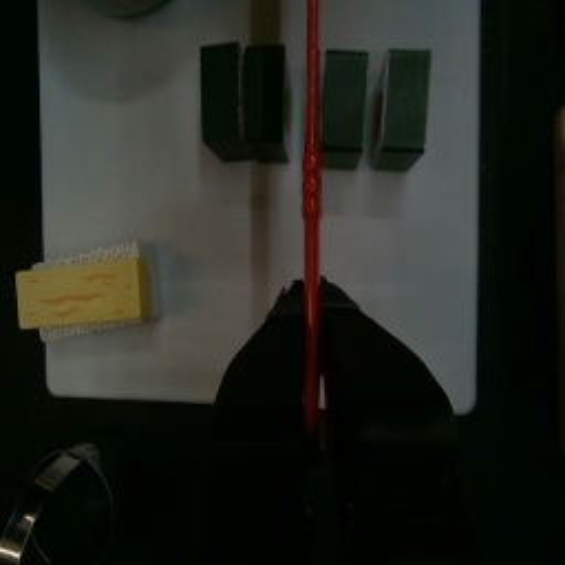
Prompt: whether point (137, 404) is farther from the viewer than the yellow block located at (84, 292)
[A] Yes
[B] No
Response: A

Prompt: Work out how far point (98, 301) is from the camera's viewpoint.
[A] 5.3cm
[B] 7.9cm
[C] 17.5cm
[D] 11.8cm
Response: C

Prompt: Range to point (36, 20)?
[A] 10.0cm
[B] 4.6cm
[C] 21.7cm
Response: C

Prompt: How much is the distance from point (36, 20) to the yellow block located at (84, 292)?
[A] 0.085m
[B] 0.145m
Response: B

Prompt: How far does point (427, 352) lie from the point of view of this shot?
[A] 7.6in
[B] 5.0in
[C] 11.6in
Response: A

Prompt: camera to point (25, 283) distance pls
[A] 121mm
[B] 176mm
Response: B

